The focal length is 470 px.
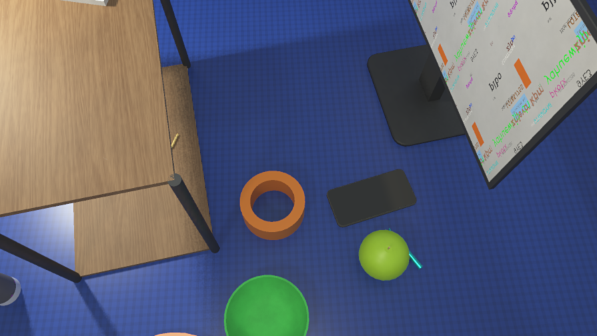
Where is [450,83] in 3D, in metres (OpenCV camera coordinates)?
(0.257, -0.143, 0.789)

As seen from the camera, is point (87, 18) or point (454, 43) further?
point (454, 43)

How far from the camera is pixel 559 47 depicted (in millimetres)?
515

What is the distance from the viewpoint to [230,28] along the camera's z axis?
1.01 m

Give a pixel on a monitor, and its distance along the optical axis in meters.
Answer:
(489, 76), 0.667 meters

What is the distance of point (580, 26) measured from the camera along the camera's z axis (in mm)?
478

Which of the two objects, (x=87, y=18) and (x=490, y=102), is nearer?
(x=87, y=18)

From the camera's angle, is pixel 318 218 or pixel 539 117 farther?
pixel 318 218

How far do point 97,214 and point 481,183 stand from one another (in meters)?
0.70

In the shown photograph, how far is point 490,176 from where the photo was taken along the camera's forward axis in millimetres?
722

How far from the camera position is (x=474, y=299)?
77.7 cm

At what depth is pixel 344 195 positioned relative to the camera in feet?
2.77

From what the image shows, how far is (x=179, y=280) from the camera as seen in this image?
0.79 m

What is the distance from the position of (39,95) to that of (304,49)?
55.3cm

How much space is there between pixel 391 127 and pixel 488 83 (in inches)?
9.86

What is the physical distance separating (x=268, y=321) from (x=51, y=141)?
1.384ft

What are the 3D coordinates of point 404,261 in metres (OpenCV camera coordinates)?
(0.168, 0.148, 0.739)

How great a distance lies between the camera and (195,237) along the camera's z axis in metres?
0.81

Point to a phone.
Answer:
(370, 198)
